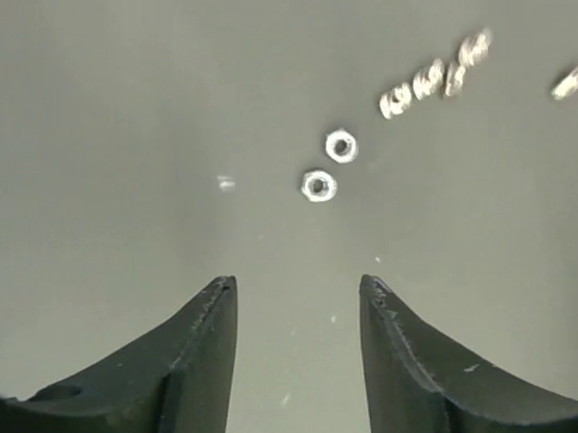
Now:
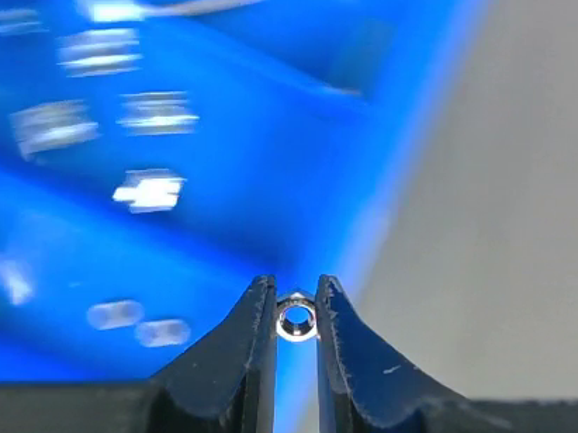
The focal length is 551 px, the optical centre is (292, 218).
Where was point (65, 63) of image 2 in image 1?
out of view
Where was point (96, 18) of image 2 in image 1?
out of view
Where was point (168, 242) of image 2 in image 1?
out of view
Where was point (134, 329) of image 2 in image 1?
out of view
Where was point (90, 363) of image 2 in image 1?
out of view
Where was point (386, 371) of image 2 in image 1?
on the gripper
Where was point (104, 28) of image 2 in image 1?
out of view
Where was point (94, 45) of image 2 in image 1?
out of view
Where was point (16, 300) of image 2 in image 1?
out of view
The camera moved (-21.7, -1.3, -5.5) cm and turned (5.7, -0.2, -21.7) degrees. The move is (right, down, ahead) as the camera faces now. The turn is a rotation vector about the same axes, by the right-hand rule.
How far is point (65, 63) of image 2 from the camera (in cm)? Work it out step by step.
Match in image 1: out of view, so can't triangulate
Estimated depth ~ 25.9 cm
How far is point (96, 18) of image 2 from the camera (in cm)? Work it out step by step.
Match in image 1: out of view, so can't triangulate
Estimated depth ~ 25.8 cm
